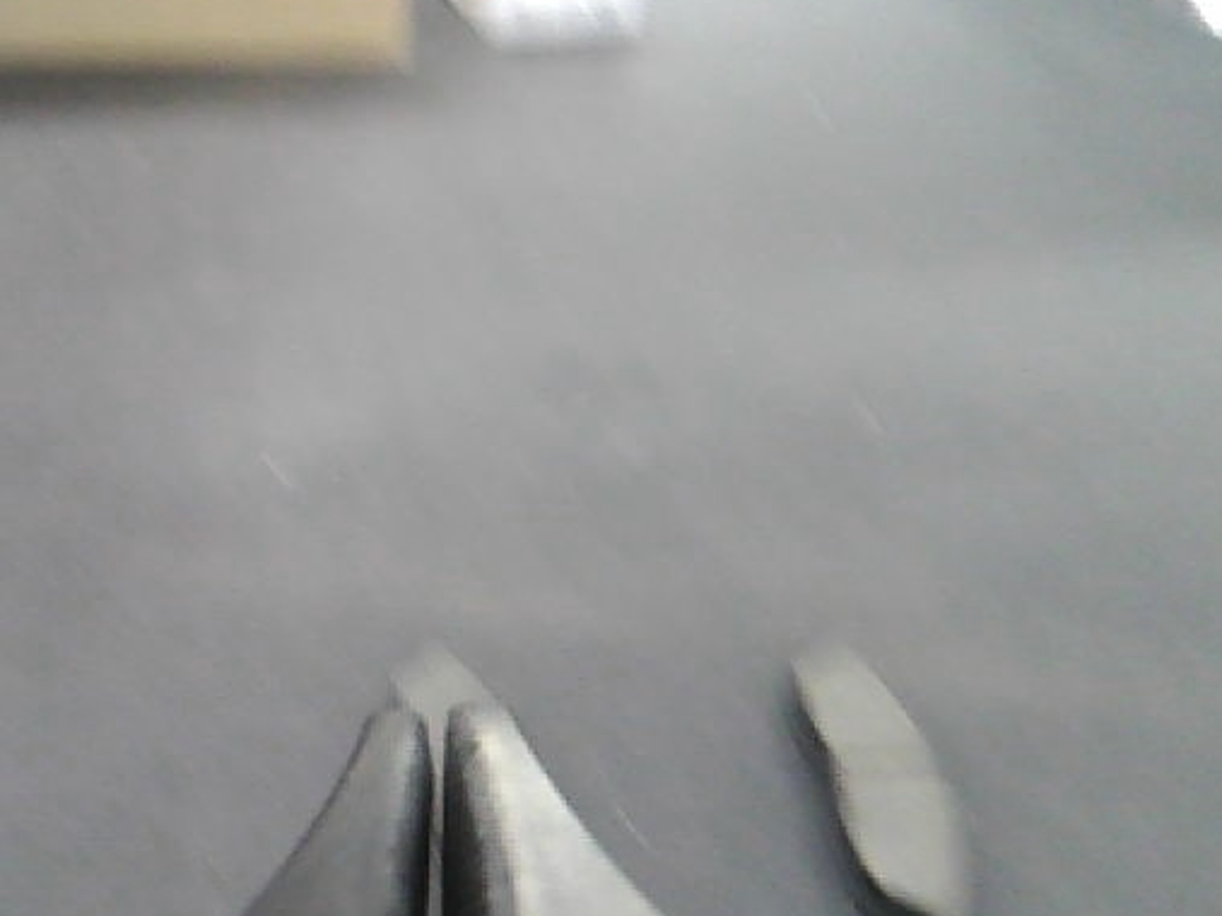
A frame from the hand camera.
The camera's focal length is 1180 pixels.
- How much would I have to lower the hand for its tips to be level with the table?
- 21.3 cm
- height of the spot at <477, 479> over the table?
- 0.0 cm
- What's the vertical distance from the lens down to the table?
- 31.0 cm
